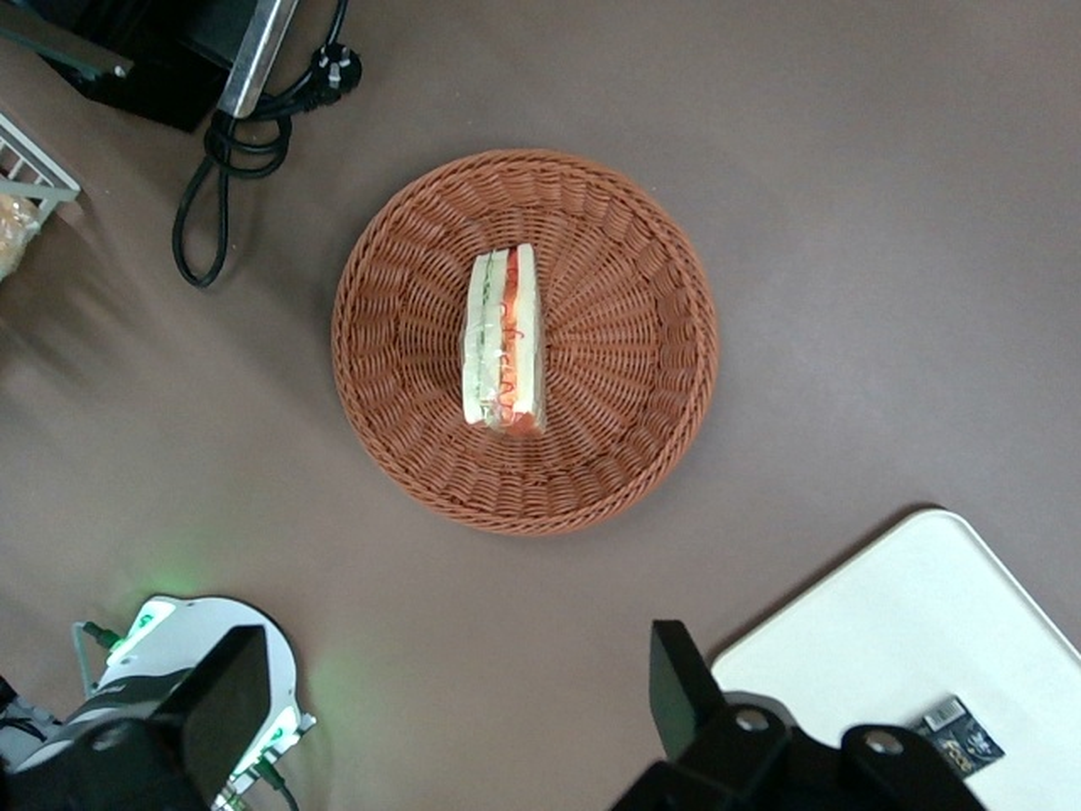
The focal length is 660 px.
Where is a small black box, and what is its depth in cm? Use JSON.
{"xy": [956, 737], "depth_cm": 56.4}
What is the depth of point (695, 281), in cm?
47.7
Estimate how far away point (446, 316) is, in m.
0.537
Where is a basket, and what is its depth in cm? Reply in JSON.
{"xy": [632, 424], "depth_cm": 54.3}
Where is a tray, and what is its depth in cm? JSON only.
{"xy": [877, 625], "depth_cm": 57.5}
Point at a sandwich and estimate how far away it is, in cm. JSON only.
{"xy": [502, 338], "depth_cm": 45.9}
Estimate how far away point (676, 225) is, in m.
0.469
